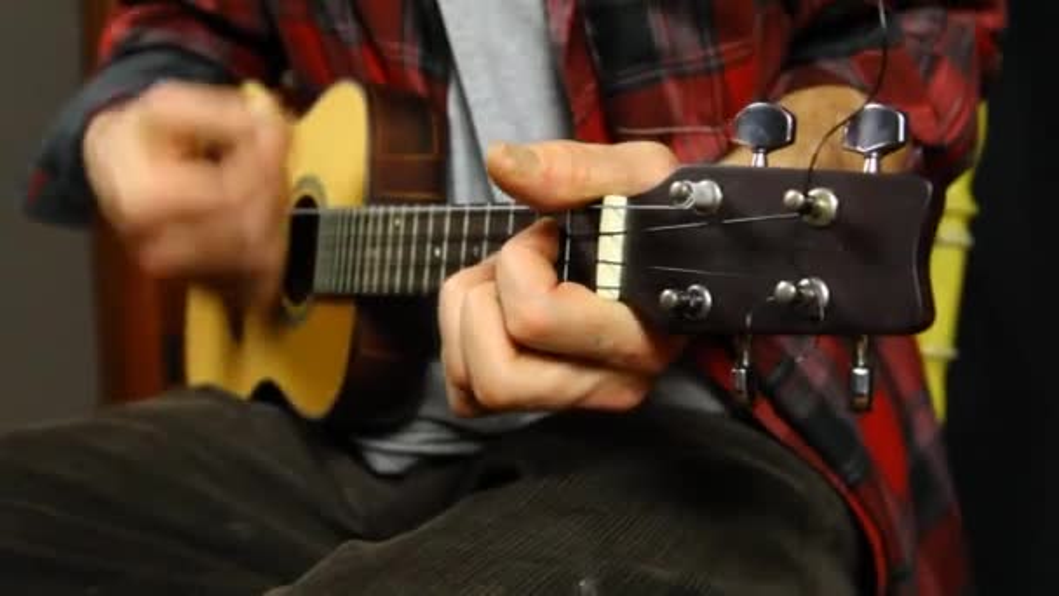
**What's the distance to the tuning peg at (861, 377) from the camera position?
[1] 340 millimetres
[2] 646 millimetres**
2

**How wide must the gripper open to fit around the ukulele body at (335, 330)?
[1] 167 millimetres
[2] 295 millimetres
[3] 94 millimetres**
1

**Estimate depth: the shirt cuff at (70, 126).
[1] 1692 millimetres
[2] 1025 millimetres
[3] 2793 millimetres
[4] 621 millimetres**
2

